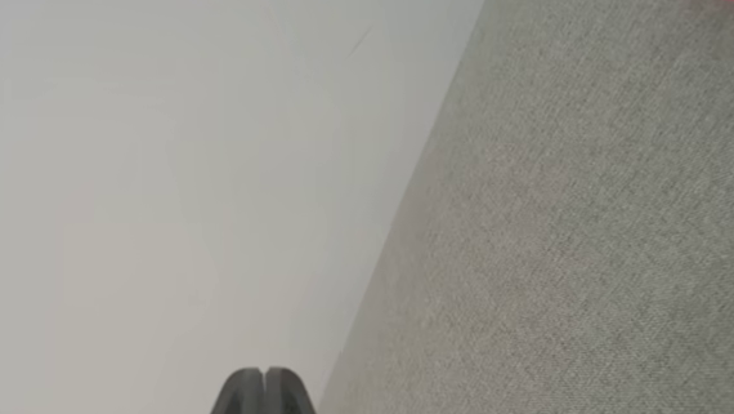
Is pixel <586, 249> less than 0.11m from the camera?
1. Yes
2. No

2

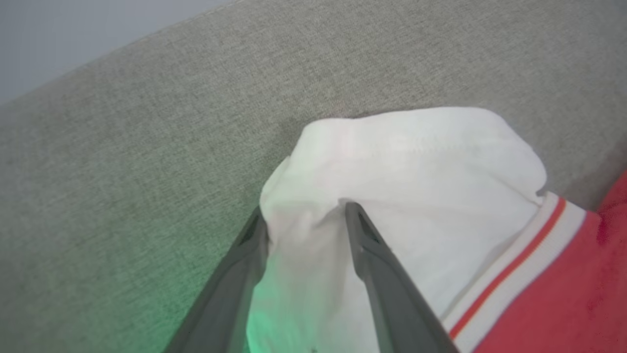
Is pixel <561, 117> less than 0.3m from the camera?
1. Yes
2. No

1

